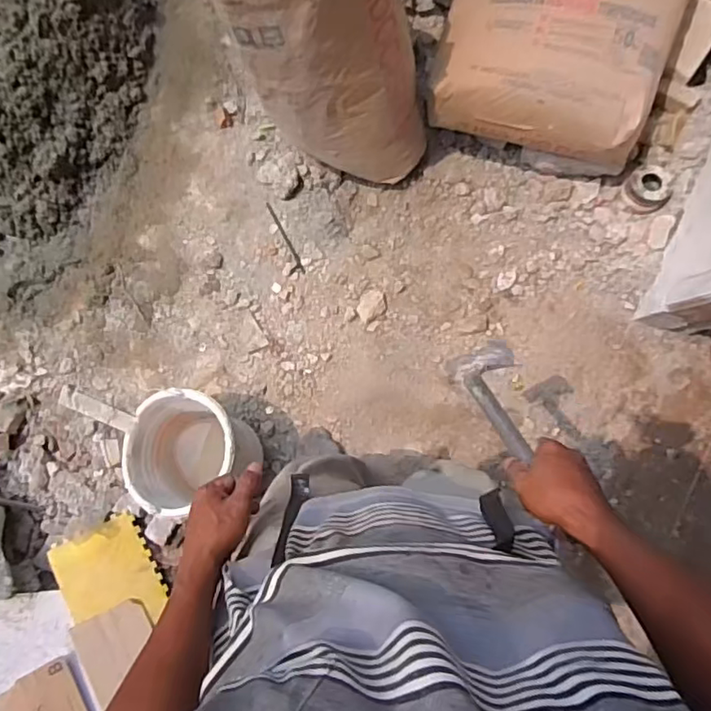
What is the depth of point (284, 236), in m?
1.34
